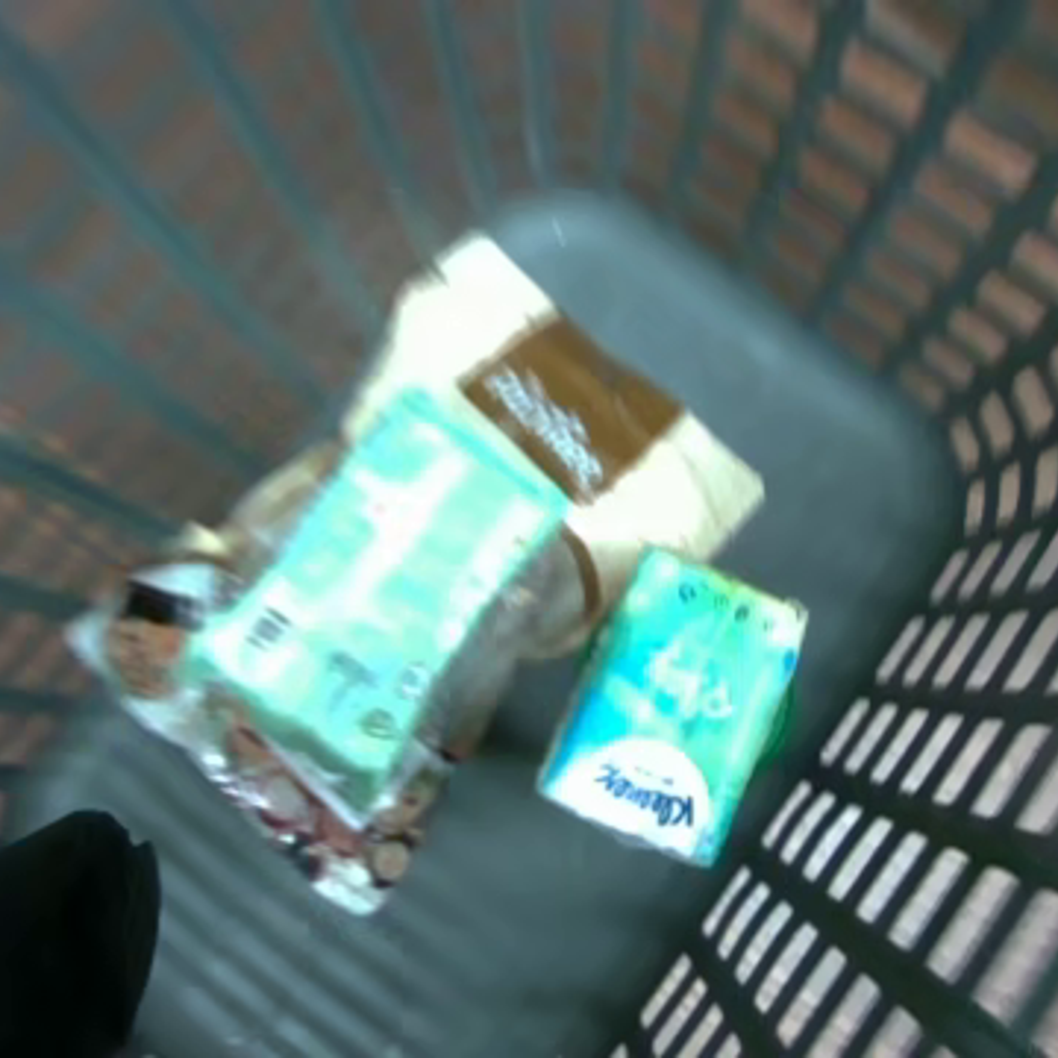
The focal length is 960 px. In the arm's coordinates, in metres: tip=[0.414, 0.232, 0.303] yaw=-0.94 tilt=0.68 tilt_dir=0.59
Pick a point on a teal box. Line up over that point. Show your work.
Teal box: at (686, 680)
Spot straight below the gripper: (571, 793)
Offset right in the image ≈ 0.030 m
Offset up in the image ≈ 0.030 m
Image right, in the arm's axes = (cos(yaw), sin(yaw)) = (cos(-0.94), sin(-0.94)) = (0.590, -0.808)
Image up, in the arm's axes = (-sin(yaw), cos(yaw)) = (0.808, 0.590)
Move = offset right × image right + offset up × image up = 0.030 × (0.590, -0.808) + 0.030 × (0.808, 0.590) = (0.042, -0.007) m
New position = tip + move = (0.414, 0.232) + (0.042, -0.007) = (0.456, 0.225) m
Distance to move = √(0.042² + (-0.007)²) = 0.043 m
Lined up before the move (within 0.02 m)? 0.043 ≥ 0.02, so no
